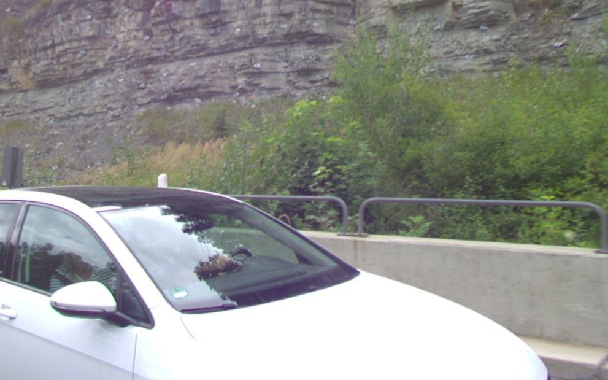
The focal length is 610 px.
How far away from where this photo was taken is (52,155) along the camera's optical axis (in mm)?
27876

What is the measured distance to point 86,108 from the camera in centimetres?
2920

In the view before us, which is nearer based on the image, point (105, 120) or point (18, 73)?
point (105, 120)

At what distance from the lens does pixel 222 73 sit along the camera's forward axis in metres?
28.0

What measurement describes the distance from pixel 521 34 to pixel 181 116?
15.3 m

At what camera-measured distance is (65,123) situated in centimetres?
2986

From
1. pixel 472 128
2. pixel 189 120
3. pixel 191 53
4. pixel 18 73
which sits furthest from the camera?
pixel 18 73

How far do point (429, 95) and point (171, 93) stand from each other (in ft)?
58.6

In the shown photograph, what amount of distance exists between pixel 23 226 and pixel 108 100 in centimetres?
2583

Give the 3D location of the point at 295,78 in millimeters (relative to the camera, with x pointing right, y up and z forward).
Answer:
(-431, 4972, 28124)

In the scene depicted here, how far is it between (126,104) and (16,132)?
662cm

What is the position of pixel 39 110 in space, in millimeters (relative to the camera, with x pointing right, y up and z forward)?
(-13779, 4025, 30312)

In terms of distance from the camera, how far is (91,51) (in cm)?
2983

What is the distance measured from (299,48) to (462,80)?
694 inches

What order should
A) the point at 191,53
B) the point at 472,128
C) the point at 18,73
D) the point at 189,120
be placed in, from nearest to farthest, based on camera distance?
the point at 472,128 < the point at 189,120 < the point at 191,53 < the point at 18,73

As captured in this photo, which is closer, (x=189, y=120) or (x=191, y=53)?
(x=189, y=120)

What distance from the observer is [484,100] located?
11.0m

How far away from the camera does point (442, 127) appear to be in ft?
37.5

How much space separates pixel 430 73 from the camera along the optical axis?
12438 millimetres

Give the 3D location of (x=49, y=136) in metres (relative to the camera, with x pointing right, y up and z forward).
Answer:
(-12.71, 2.56, 29.14)

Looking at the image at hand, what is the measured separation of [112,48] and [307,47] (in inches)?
389

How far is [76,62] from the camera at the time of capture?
3007 centimetres

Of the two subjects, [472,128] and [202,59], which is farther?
[202,59]
